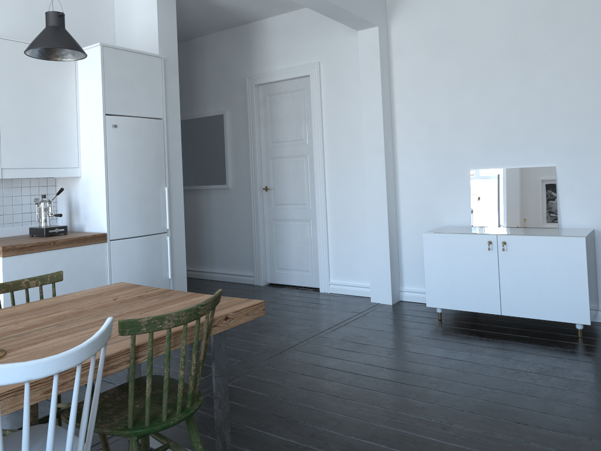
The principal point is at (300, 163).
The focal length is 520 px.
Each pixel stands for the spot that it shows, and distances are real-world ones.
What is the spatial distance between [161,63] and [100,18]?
88 cm

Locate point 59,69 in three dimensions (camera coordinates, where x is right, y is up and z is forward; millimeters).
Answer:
(-1921, 756, 4121)

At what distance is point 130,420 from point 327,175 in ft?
13.1

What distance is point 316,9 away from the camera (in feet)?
14.4

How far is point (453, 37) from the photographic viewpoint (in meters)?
4.73

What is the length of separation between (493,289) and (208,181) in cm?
374

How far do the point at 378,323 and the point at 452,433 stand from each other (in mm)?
1864

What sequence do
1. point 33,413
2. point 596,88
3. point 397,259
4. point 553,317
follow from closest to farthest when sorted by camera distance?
point 33,413, point 553,317, point 596,88, point 397,259

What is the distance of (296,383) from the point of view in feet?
10.2

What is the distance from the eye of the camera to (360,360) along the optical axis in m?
3.47

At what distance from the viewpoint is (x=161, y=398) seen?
193 centimetres

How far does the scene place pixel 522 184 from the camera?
4374 millimetres

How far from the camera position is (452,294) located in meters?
4.18

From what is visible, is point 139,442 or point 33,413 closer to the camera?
point 33,413

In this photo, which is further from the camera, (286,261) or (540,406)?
(286,261)

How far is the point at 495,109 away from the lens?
4.51 meters

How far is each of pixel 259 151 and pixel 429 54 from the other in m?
2.28

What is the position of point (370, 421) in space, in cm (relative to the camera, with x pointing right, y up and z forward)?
(35, -130, 260)

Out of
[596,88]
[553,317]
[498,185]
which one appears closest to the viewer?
[553,317]

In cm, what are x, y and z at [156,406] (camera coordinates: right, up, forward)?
(-52, -87, 186)

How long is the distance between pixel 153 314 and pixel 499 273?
2.84 m

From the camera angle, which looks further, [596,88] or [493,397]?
[596,88]

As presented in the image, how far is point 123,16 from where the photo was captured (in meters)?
4.93
